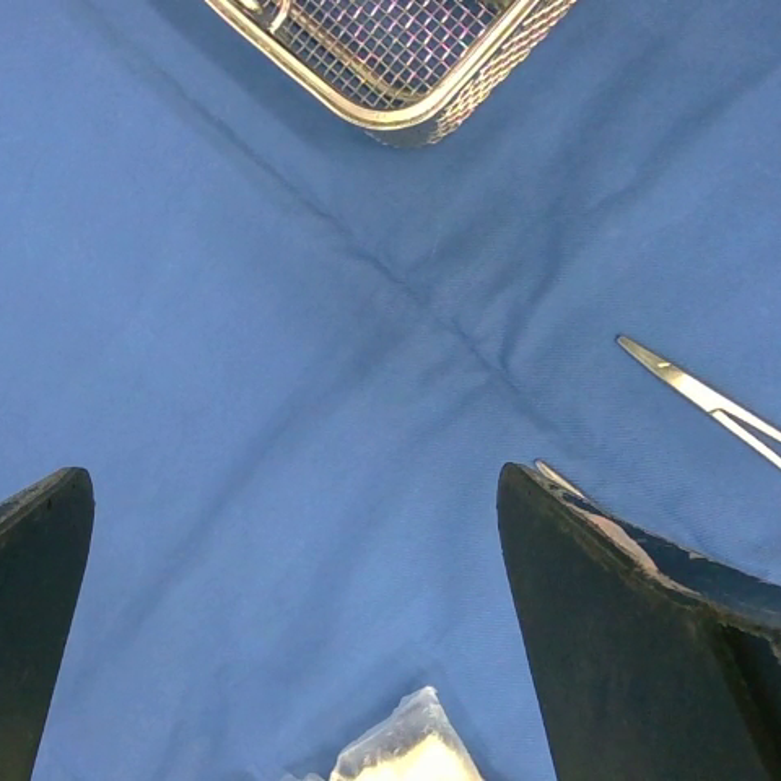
the blue cloth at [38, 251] z distance from camera = 34.8 cm
the blue cloth lateral offset from jaws = 12.7 cm left
